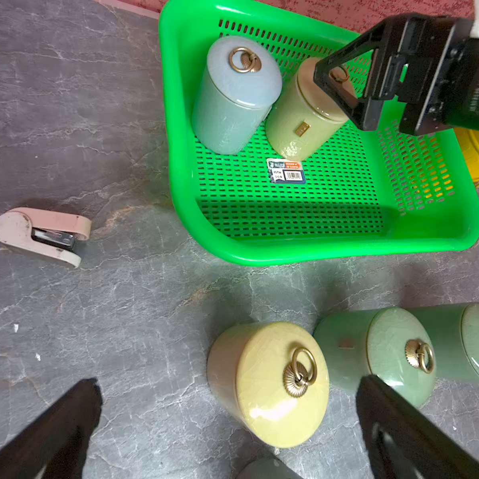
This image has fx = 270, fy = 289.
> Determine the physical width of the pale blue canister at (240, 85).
around 7.5 cm
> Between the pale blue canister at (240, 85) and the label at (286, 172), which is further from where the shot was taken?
the label
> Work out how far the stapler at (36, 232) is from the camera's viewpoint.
around 22.8 cm
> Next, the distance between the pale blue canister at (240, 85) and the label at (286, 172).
around 13.7 cm
